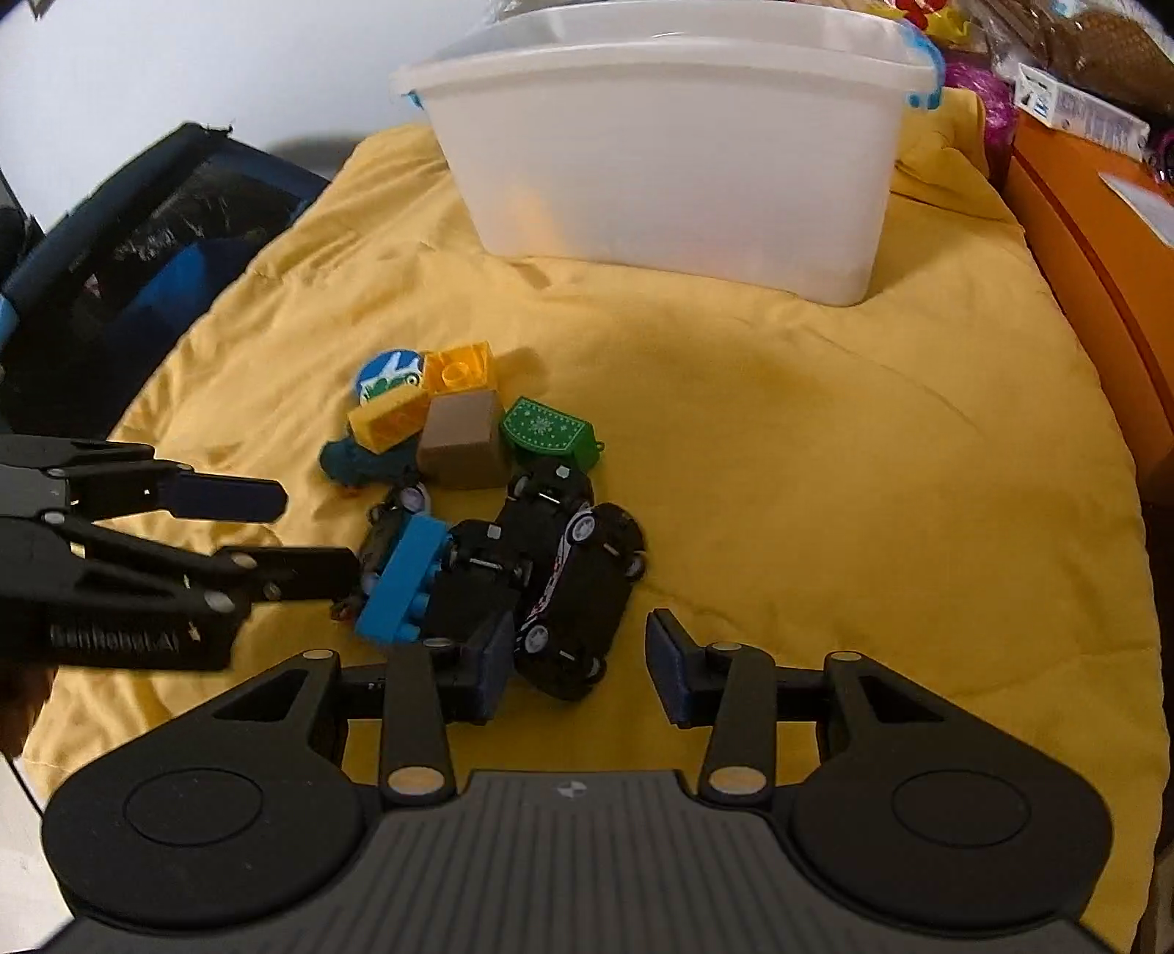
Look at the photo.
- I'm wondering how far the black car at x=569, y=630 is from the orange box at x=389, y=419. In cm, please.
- 12.4 cm
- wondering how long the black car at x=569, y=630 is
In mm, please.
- 64 mm
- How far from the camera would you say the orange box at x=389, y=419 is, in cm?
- 22.0 cm
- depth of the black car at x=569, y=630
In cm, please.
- 15.6 cm
